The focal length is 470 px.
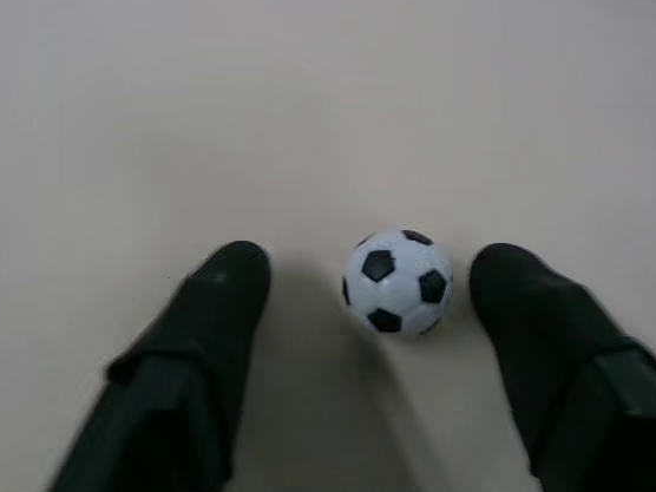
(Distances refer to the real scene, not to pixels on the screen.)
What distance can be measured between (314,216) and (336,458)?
0.056 m

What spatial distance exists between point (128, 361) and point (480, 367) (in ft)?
0.212

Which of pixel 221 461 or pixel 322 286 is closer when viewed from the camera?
pixel 221 461

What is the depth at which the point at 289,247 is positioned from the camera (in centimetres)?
11.0

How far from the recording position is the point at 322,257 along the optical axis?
0.353 feet

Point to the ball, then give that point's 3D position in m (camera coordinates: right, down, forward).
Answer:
(398,281), at (0.013, 0.007, 0.088)

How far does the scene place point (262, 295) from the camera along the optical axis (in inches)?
3.84

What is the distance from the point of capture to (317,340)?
0.096 meters

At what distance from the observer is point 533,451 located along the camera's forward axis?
0.244 feet

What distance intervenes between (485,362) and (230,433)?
51 millimetres

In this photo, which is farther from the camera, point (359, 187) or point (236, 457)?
point (359, 187)

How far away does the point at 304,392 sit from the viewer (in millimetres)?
89

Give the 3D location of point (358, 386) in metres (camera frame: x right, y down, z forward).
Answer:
(0.006, 0.027, 0.090)

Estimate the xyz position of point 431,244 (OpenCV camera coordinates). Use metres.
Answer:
(0.022, 0.000, 0.098)

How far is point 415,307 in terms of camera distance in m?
0.087

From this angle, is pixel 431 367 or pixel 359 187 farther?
pixel 359 187

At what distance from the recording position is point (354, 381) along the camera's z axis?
0.091 metres
